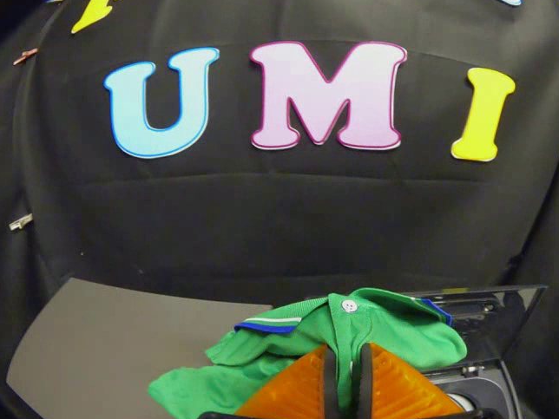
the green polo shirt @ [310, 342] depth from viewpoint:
5 inches
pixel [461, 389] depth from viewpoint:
13 inches
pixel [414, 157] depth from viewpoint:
25 inches
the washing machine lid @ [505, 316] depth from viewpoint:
12 inches
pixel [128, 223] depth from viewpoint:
31 inches
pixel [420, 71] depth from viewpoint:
21 inches
